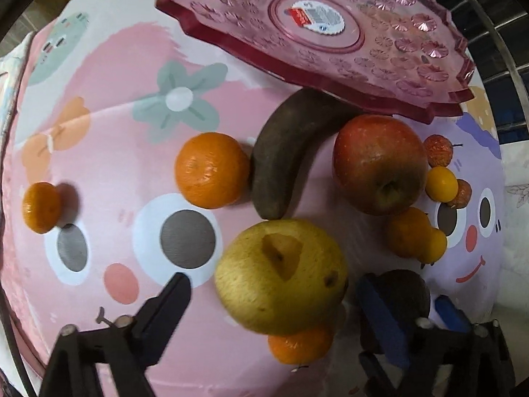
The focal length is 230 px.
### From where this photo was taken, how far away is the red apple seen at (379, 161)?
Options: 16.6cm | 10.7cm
10.7cm

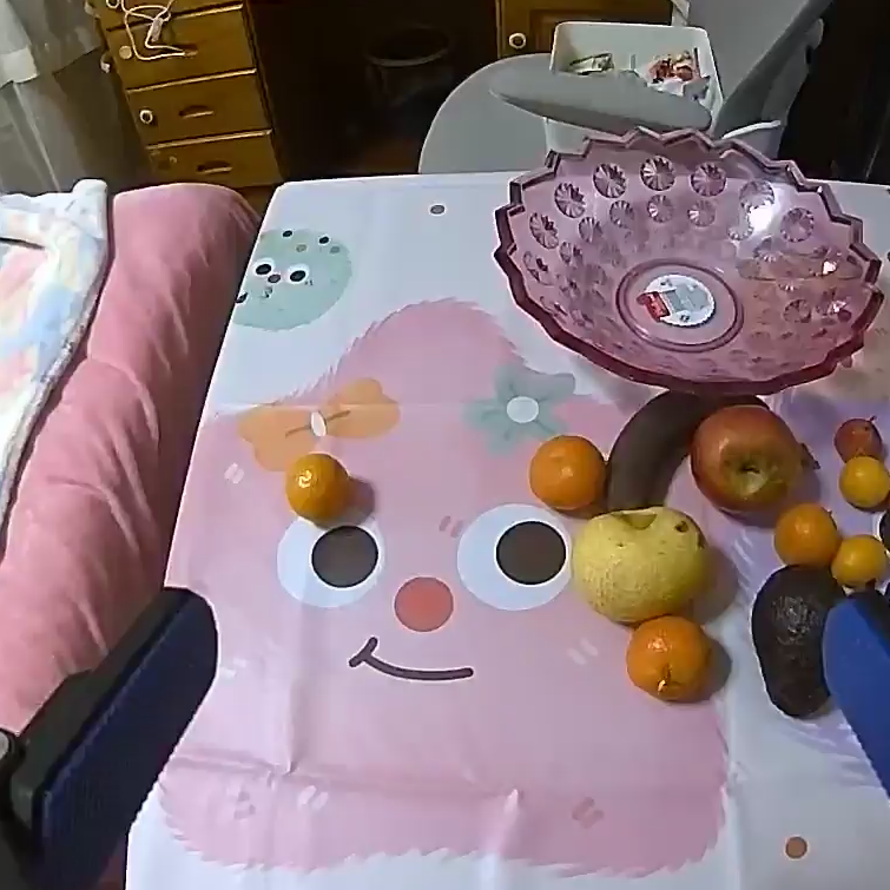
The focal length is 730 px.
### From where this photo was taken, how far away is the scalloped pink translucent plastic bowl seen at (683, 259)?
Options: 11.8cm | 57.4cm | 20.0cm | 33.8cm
57.4cm

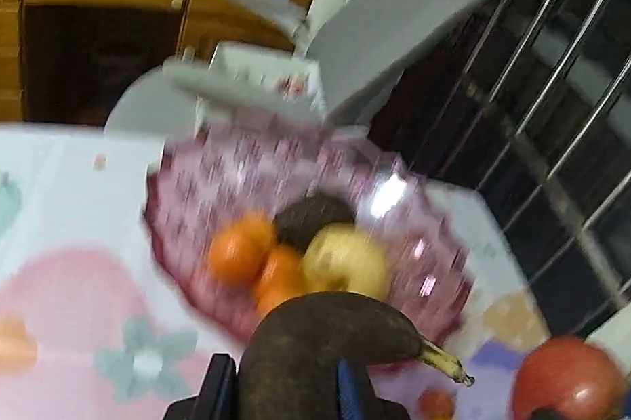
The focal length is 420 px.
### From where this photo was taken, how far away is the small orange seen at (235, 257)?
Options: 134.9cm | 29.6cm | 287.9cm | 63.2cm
29.6cm

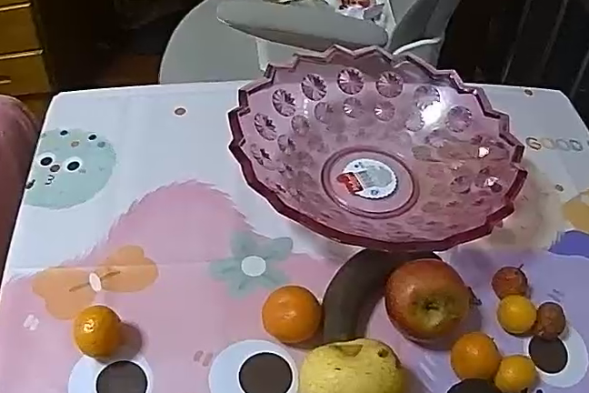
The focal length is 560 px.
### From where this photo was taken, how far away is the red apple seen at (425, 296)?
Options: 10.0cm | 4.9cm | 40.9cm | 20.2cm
40.9cm

